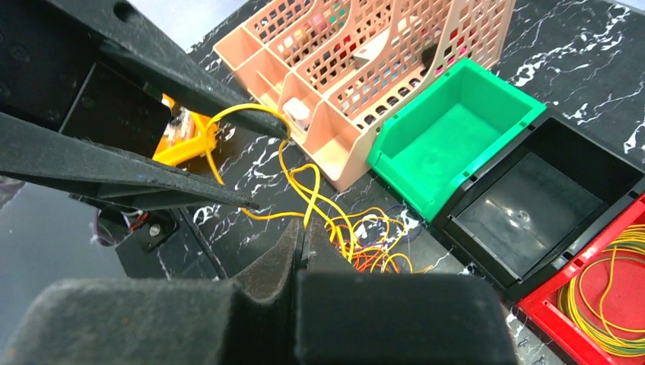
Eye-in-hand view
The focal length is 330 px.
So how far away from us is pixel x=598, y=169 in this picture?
Approx. 35.9 centimeters.
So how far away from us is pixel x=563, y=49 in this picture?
Approx. 48.2 centimeters.
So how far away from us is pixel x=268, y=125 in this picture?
Approx. 15.8 centimeters.
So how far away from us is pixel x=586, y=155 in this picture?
Approx. 35.9 centimeters.
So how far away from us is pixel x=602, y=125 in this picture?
Approx. 42.3 centimeters.
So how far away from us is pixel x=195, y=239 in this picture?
Approx. 51.8 centimeters.
